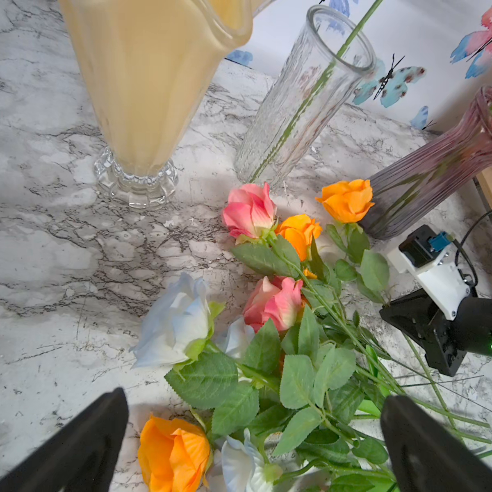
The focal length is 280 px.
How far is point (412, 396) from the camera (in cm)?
38.4
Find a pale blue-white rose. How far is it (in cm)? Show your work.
Pixel: (174, 325)
Opposite edges: (151, 307), (195, 346)
Apparent size = sqrt((195 - 151)**2 + (346 - 307)**2) = 59 px
Actual size ~ 4.1 cm
Distance from the camera = focal length * actual size / apparent size = 280 * 4.1 / 59 = 19.5 cm
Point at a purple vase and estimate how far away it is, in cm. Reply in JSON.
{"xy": [412, 185], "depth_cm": 37.3}
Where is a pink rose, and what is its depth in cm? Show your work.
Pixel: (275, 298)
Opposite edges: (247, 304), (302, 305)
Apparent size = sqrt((302 - 247)**2 + (305 - 304)**2) = 55 px
Actual size ~ 5.6 cm
Distance from the camera = focal length * actual size / apparent size = 280 * 5.6 / 55 = 28.5 cm
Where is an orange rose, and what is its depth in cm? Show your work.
Pixel: (174, 453)
Opposite edges: (138, 451), (208, 461)
Apparent size = sqrt((208 - 138)**2 + (461 - 451)**2) = 71 px
Actual size ~ 5.7 cm
Distance from the camera = focal length * actual size / apparent size = 280 * 5.7 / 71 = 22.5 cm
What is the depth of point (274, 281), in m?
0.29
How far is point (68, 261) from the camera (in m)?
0.27
